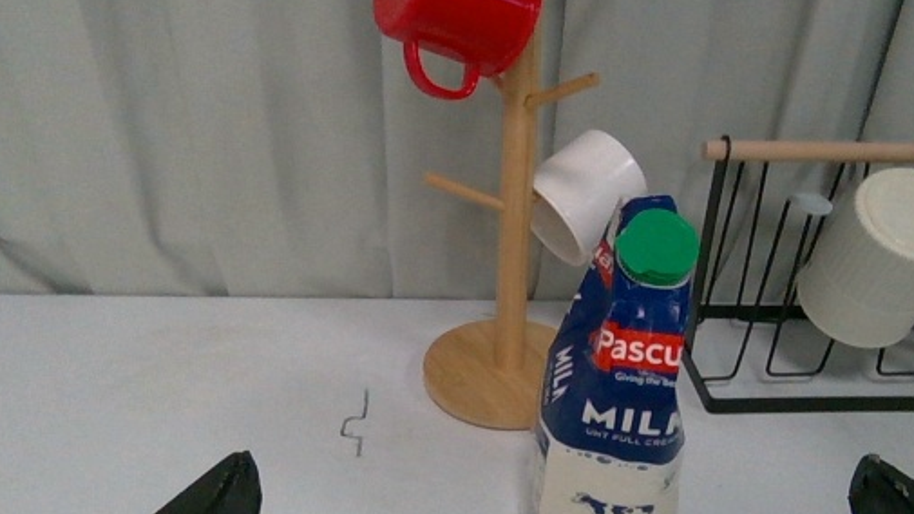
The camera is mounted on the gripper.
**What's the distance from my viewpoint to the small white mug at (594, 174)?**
Approximately 18.5 inches.

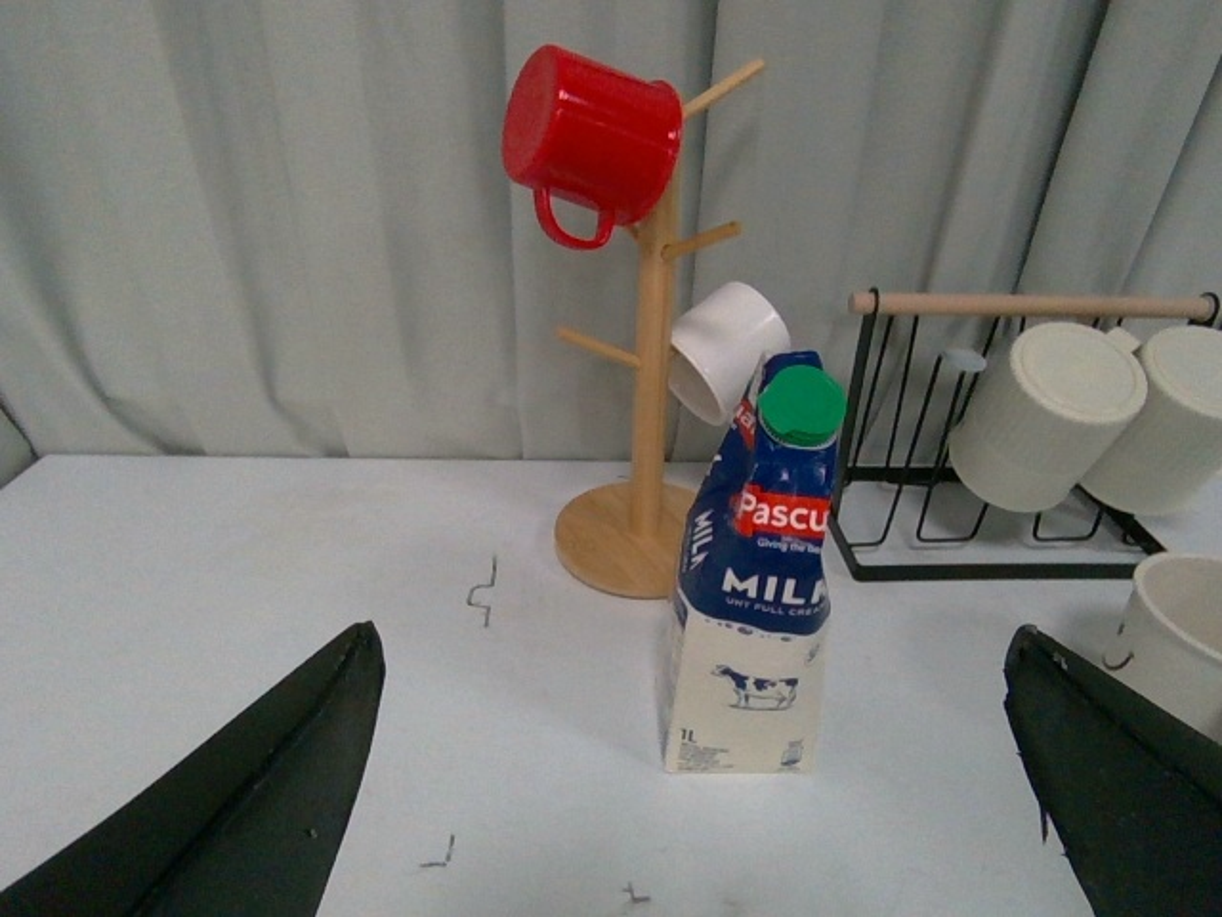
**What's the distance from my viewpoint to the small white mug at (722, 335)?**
Approximately 18.4 inches.

